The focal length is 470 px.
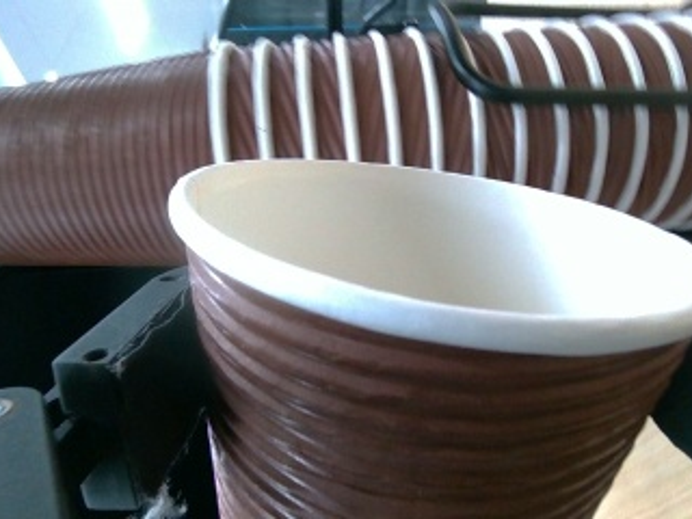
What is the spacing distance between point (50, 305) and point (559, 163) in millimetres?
2441

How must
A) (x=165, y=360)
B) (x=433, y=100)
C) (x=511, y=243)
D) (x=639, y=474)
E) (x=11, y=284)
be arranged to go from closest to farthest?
(x=165, y=360)
(x=511, y=243)
(x=433, y=100)
(x=639, y=474)
(x=11, y=284)

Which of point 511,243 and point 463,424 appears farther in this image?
point 511,243

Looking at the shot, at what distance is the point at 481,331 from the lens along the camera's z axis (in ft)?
0.15

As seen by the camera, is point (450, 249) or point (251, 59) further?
point (251, 59)

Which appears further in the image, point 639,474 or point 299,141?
point 639,474

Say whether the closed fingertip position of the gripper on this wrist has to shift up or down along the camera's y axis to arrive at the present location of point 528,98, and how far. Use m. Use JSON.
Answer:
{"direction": "up", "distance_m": 0.057}

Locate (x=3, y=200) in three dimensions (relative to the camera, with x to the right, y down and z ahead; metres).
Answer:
(-0.118, -0.021, 0.170)

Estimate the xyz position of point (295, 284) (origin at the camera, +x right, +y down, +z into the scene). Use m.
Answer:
(-0.005, 0.002, 0.047)

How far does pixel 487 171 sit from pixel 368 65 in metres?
0.05

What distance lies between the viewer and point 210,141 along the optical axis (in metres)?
0.15

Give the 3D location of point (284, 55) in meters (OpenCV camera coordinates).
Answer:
(-0.020, -0.069, 0.161)

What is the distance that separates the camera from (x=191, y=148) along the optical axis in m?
0.15

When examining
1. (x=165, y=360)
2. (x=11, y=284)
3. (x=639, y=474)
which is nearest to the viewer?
(x=165, y=360)

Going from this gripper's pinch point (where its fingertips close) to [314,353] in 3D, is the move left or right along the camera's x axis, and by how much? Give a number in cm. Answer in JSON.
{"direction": "left", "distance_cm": 2.0}

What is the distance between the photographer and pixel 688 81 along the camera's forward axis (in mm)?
151

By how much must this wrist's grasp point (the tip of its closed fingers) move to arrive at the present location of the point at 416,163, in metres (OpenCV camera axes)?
(0.006, -0.038, 0.041)

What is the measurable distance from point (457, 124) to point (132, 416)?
0.13 m

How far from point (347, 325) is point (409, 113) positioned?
0.12 m

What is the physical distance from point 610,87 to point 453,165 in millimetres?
57

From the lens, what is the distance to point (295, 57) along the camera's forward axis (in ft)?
0.52

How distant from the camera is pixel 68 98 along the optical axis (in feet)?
0.54

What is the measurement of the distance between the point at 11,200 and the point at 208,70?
0.08m

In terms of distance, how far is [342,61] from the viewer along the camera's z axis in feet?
0.51

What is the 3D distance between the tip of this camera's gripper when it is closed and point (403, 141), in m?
0.06

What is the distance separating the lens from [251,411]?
0.198 ft

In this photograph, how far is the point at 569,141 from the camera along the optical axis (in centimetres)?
15.1
